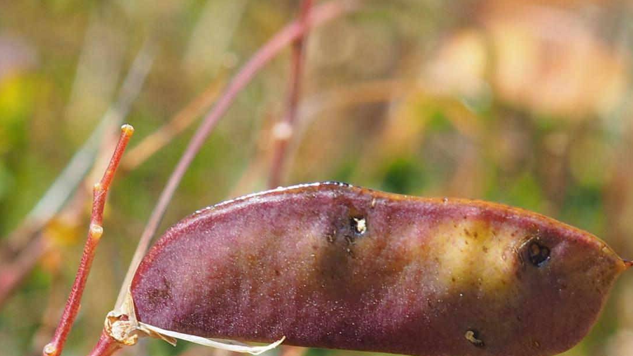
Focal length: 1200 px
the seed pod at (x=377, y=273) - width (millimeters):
7
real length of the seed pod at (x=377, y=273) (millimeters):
20
